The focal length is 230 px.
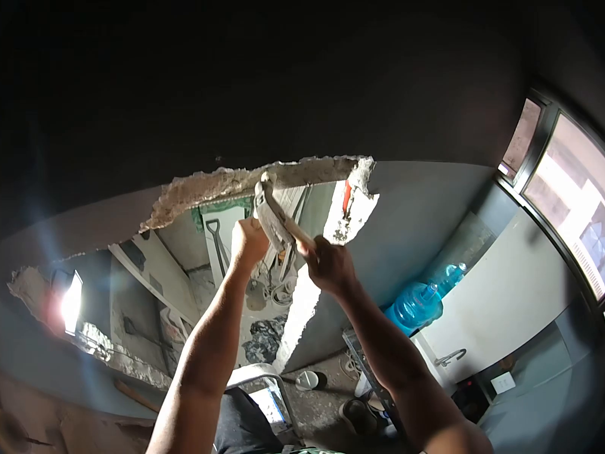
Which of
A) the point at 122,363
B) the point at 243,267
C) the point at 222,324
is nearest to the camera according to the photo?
the point at 222,324

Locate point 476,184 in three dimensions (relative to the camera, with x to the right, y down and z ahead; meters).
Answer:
(0.927, -0.238, 0.970)

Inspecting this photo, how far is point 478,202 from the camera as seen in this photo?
106.8 cm

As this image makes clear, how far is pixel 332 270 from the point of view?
1.321ft

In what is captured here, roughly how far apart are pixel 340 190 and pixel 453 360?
146.1 centimetres

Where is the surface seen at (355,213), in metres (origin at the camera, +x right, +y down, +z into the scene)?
(0.155, -0.039, 0.674)

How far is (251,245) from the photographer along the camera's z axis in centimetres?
41.9

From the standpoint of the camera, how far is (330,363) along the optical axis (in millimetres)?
2255

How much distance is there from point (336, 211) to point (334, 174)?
0.181 m

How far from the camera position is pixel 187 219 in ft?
7.209

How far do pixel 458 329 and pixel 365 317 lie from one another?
4.314 ft

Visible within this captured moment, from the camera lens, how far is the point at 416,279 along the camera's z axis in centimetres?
137.6

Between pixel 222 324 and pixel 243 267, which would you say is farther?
pixel 243 267

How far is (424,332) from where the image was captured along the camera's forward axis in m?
1.409

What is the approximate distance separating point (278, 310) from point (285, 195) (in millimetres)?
1335

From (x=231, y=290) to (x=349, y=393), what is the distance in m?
2.385

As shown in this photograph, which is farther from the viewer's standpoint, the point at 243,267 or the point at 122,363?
the point at 122,363

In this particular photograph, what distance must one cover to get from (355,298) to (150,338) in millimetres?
2040

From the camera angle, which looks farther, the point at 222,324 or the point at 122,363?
the point at 122,363

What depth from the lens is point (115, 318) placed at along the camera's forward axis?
1.080 m

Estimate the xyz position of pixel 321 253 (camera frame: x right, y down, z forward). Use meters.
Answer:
(0.035, 0.047, 0.413)

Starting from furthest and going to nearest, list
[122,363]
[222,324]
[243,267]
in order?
1. [122,363]
2. [243,267]
3. [222,324]

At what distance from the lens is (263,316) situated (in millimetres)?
2571
